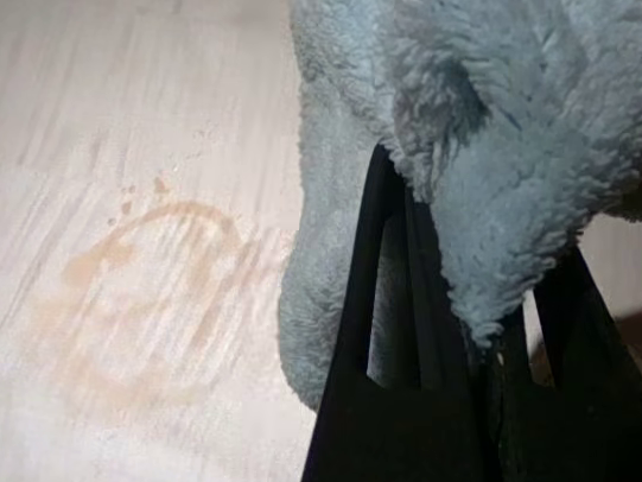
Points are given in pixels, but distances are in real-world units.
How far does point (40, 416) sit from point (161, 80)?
0.230m

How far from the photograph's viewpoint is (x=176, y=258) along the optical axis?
492 millimetres

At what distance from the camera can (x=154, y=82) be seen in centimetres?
53.7

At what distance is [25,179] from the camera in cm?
54.0

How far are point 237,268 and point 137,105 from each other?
0.477 feet

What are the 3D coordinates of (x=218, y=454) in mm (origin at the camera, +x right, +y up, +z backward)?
(-56, -120, -448)

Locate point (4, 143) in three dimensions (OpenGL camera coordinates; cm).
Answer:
(-22.1, 7.0, -55.5)

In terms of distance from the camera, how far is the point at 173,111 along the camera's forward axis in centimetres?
52.6

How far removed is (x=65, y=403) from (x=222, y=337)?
10.4 centimetres

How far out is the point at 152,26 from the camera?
55.2 centimetres

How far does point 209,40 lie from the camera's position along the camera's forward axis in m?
0.535

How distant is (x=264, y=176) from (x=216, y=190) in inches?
1.28

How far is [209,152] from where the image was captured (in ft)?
1.665

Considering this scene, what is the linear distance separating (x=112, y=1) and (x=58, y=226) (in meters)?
0.173

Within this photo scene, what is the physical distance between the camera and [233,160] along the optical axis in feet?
1.644

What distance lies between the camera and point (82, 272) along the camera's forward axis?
0.507 metres

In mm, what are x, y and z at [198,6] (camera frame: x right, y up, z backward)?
(-87, 168, -547)
